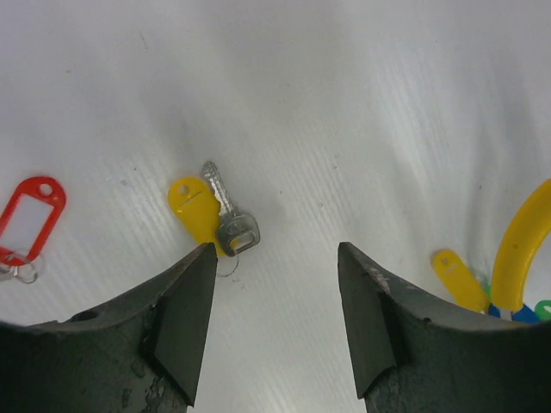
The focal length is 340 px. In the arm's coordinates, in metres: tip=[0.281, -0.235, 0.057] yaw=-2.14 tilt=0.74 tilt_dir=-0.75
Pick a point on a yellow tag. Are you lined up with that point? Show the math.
Yellow tag: pixel (192, 201)
Where the gripper would land if lowered straight down: (263, 228)
Offset right in the picture ≈ -0.038 m
Offset up in the picture ≈ 0.016 m
Picture right, in the arm's axes = (cos(yaw), sin(yaw)) = (cos(-2.14), sin(-2.14)) = (-0.539, -0.842)
Picture up, in the arm's axes = (-sin(yaw), cos(yaw)) = (0.842, -0.539)
Move = offset right * picture right + offset up * picture up = -0.038 * (-0.539, -0.842) + 0.016 * (0.842, -0.539) = (0.034, 0.023) m
New position = tip + move = (0.281, -0.235) + (0.034, 0.023) = (0.315, -0.212) m
Distance to move = sqrt(0.034^2 + 0.023^2) = 0.041 m
Lined up (within 0.02 m)? 0.041 >= 0.02, so no
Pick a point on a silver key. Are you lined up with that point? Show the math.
Silver key: pixel (238, 232)
Where the gripper would land if lowered straight down: (263, 228)
Offset right in the picture ≈ -0.014 m
Offset up in the picture ≈ -0.002 m
Picture right, in the arm's axes = (cos(yaw), sin(yaw)) = (cos(-2.14), sin(-2.14)) = (-0.539, -0.842)
Picture up, in the arm's axes = (-sin(yaw), cos(yaw)) = (0.842, -0.539)
Move = offset right * picture right + offset up * picture up = -0.014 * (-0.539, -0.842) + (-0.002) * (0.842, -0.539) = (0.006, 0.013) m
New position = tip + move = (0.281, -0.235) + (0.006, 0.013) = (0.287, -0.222) m
Distance to move = sqrt(0.006^2 + 0.013^2) = 0.014 m
Lined up (within 0.02 m)? 0.014 < 0.02, so yes
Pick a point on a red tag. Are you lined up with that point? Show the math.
Red tag: pixel (33, 210)
Where the gripper would land if lowered straight down: (263, 228)
Offset right in the picture ≈ -0.116 m
Offset up in the picture ≈ 0.015 m
Picture right, in the arm's axes = (cos(yaw), sin(yaw)) = (cos(-2.14), sin(-2.14)) = (-0.539, -0.842)
Picture up, in the arm's axes = (-sin(yaw), cos(yaw)) = (0.842, -0.539)
Move = offset right * picture right + offset up * picture up = -0.116 * (-0.539, -0.842) + 0.015 * (0.842, -0.539) = (0.075, 0.090) m
New position = tip + move = (0.281, -0.235) + (0.075, 0.090) = (0.356, -0.145) m
Distance to move = sqrt(0.075^2 + 0.090^2) = 0.117 m
Lined up (within 0.02 m)? 0.117 >= 0.02, so no
